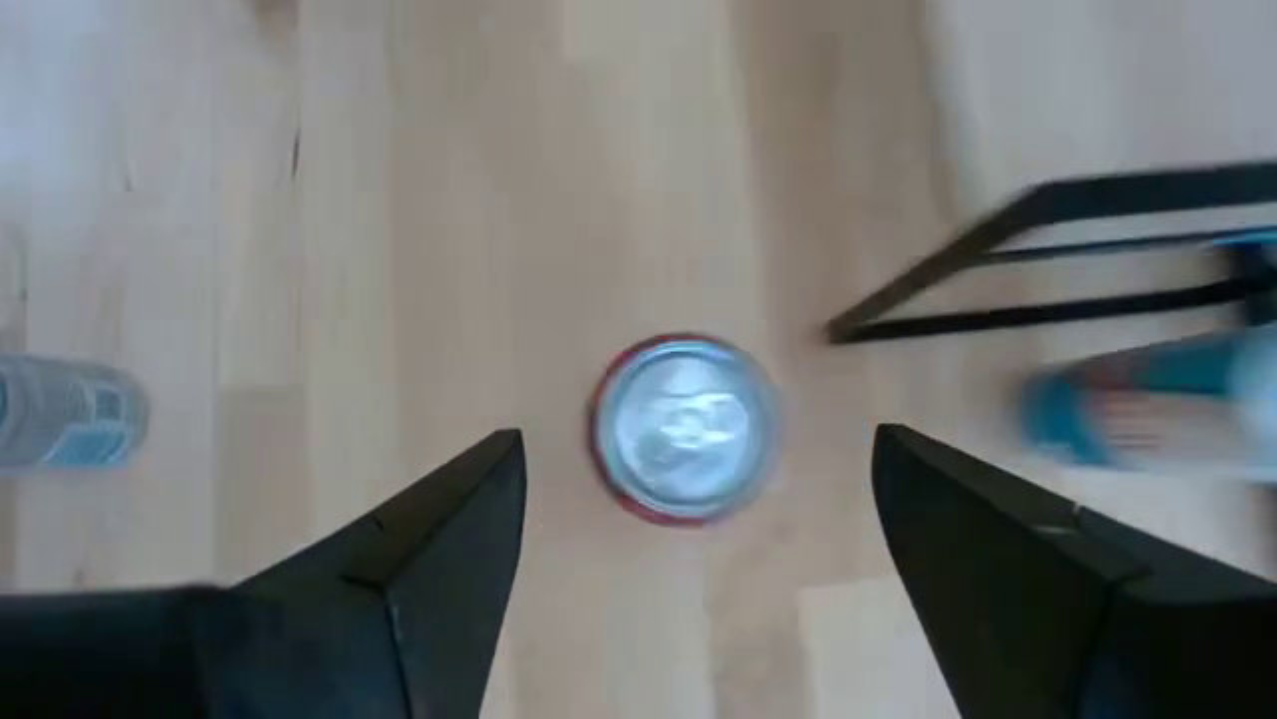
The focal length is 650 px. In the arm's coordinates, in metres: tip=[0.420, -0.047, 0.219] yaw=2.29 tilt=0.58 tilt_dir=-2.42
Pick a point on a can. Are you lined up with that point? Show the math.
Can: pixel (685, 428)
Where the gripper would land: (669, 485)
Offset right in the image ≈ 0.005 m
Offset up in the image ≈ 0.018 m
Image right, in the arm's axes = (cos(yaw), sin(yaw)) = (cos(2.29), sin(2.29)) = (-0.659, 0.752)
Image up, in the arm's axes = (-sin(yaw), cos(yaw)) = (-0.752, -0.659)
Move = offset right × image right + offset up × image up = 0.005 × (-0.659, 0.752) + 0.018 × (-0.752, -0.659) = (-0.017, -0.008) m
Target = tip + move = (0.420, -0.047) + (-0.017, -0.008) = (0.403, -0.055) m
Distance to move = √((-0.017)² + (-0.008)²) = 0.019 m
Lined up (within 0.02 m)? 0.019 < 0.02, so yes
